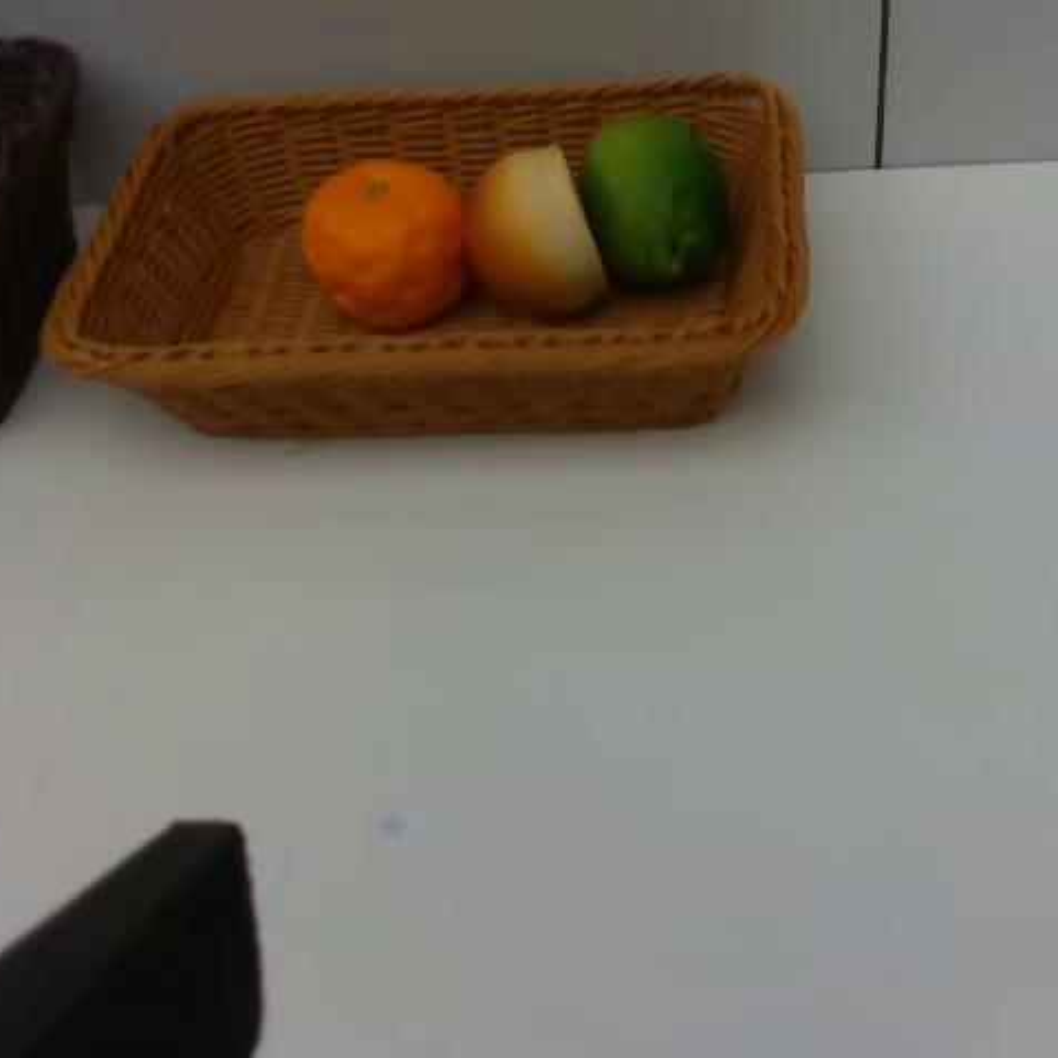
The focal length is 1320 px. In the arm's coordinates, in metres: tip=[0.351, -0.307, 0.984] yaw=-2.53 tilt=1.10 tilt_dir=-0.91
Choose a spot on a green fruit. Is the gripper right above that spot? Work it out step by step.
Green fruit: at (651, 177)
Going straight down, the gripper lands: below the image
Error right in the image ≈ -0.028 m
Error up in the image ≈ 0.394 m
Image right, in the arm's axes = (cos(yaw), sin(yaw)) = (cos(-2.53), sin(-2.53)) = (-0.819, -0.574)
Image up, in the arm's axes = (-sin(yaw), cos(yaw)) = (0.574, -0.819)
Move = error right × image right + error up × image up = -0.028 × (-0.819, -0.574) + 0.394 × (0.574, -0.819) = (0.249, -0.307) m
Target = tip + move = (0.351, -0.307) + (0.249, -0.307) = (0.600, -0.614) m
Distance to move = √(0.249² + (-0.307)²) = 0.395 m
Lined up (within 0.02 m)? 0.395 ≥ 0.02, so no
